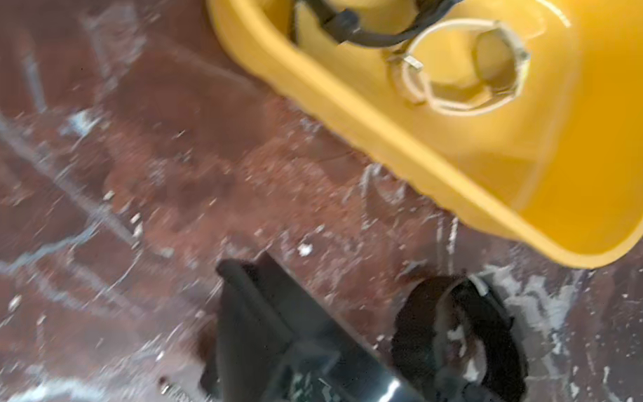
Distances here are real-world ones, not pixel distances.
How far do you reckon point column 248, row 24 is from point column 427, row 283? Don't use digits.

Seven inches.

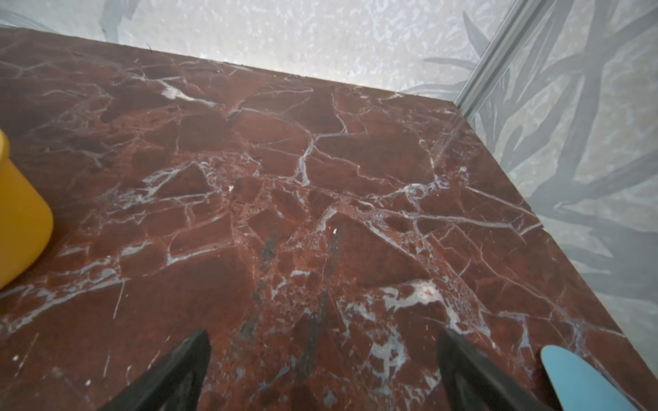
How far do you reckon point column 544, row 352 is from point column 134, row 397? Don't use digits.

Ten inches.

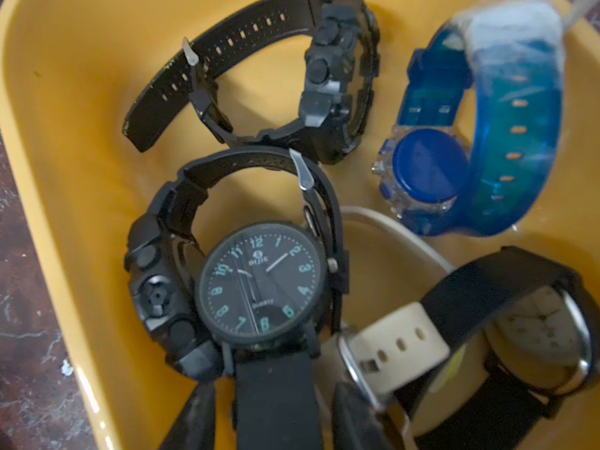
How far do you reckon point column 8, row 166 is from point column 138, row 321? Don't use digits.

Five inches.

